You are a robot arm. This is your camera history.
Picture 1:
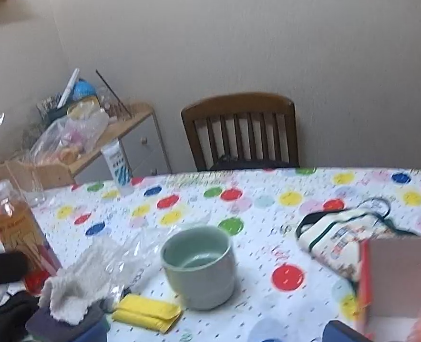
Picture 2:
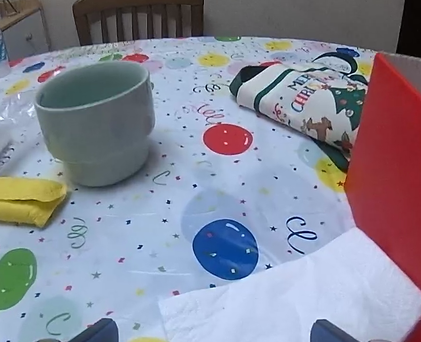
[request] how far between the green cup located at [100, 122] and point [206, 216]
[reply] The distance of the green cup located at [100, 122] from point [206, 216] is about 3.7 in.
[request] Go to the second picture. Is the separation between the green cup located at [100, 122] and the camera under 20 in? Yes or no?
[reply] yes
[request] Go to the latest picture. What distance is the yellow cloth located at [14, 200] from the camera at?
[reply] The depth of the yellow cloth located at [14, 200] is 9.3 in.
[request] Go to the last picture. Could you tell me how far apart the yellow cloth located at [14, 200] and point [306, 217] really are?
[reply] The segment joining the yellow cloth located at [14, 200] and point [306, 217] has a length of 8.3 in.
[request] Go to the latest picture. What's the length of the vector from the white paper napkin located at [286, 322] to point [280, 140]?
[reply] The distance from the white paper napkin located at [286, 322] to point [280, 140] is 7.0 in.
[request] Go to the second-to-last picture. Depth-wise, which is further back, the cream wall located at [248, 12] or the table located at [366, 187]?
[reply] Measured from the camera, the farther of the cream wall located at [248, 12] and the table located at [366, 187] is the cream wall.
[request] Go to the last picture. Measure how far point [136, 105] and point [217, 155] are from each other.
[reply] Going straight from point [136, 105] to point [217, 155] covers 3.4 in.
